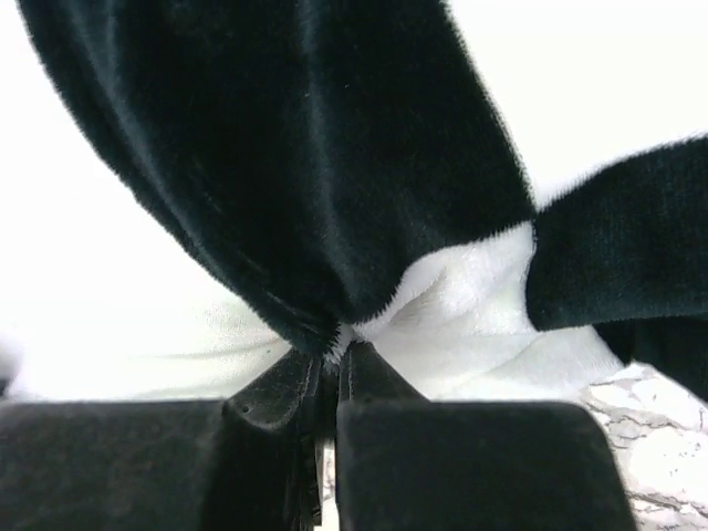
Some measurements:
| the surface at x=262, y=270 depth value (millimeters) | 123 |
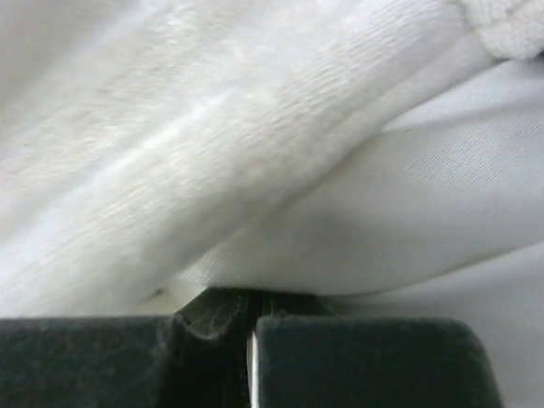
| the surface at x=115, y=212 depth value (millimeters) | 97 |
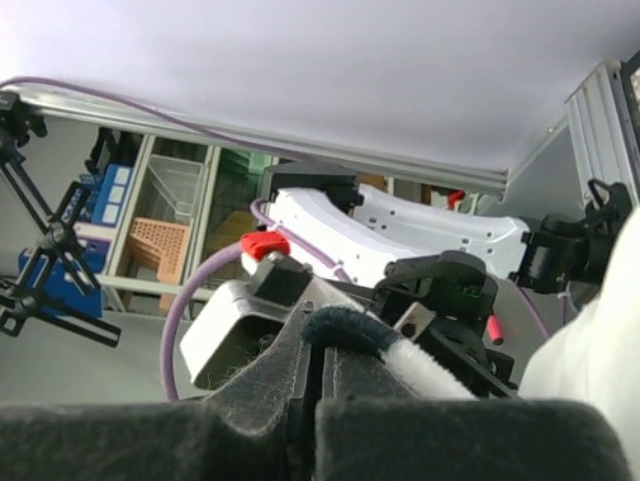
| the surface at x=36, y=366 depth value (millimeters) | 2324 |
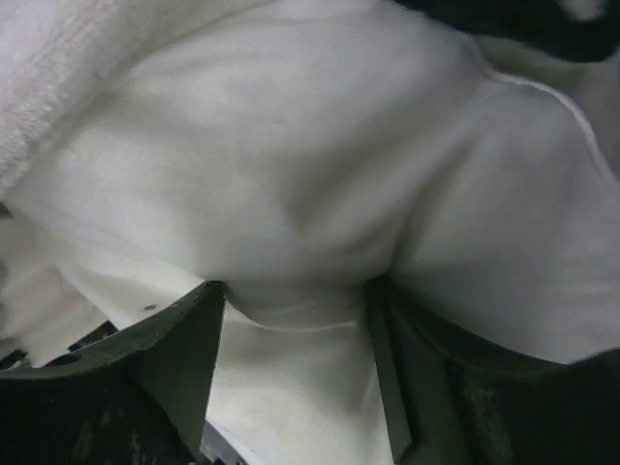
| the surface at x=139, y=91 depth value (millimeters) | 137 |
